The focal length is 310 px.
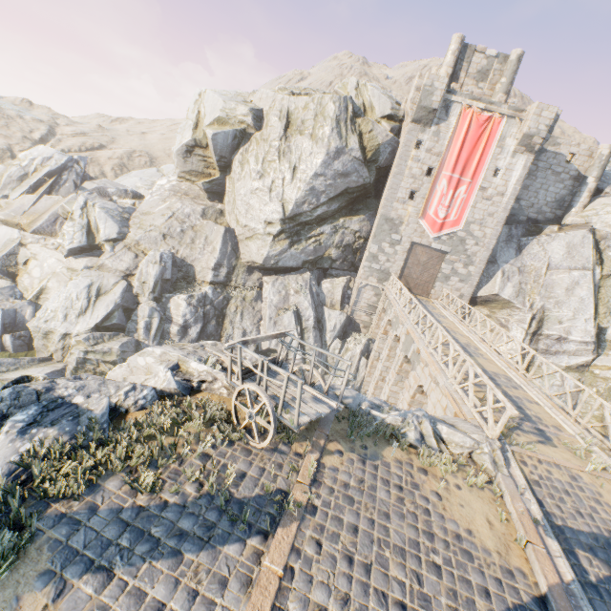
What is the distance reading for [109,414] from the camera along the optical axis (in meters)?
5.56

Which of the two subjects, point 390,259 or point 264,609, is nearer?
point 264,609

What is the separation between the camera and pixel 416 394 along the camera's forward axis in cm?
1393

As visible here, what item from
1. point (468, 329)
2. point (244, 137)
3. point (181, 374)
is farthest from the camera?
point (244, 137)

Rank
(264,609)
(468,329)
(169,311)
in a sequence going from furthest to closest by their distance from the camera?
(169,311) → (468,329) → (264,609)

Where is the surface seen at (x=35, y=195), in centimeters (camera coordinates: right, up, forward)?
(-2298, 940, 2603)

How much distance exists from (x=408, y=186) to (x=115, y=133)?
5645 centimetres

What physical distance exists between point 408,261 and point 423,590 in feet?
74.7

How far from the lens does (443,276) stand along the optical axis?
2453 cm

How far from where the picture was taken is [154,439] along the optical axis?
5.43 meters

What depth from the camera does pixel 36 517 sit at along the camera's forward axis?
3.75m

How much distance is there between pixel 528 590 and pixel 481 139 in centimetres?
2497

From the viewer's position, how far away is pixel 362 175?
24.2m

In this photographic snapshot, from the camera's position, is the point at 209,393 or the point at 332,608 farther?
the point at 209,393

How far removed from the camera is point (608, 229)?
23.2 m

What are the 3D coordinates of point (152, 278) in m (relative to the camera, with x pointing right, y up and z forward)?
(-11.32, 2.01, 22.56)

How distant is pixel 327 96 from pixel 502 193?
49.3 ft

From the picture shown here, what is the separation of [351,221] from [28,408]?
23554 millimetres

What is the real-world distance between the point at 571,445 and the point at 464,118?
69.8 ft

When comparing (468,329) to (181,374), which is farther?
(468,329)

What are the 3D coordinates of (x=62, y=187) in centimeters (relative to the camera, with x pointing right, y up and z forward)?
(-2129, 1033, 2677)

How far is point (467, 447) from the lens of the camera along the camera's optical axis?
24.3 feet

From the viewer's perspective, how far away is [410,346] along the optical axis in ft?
52.7
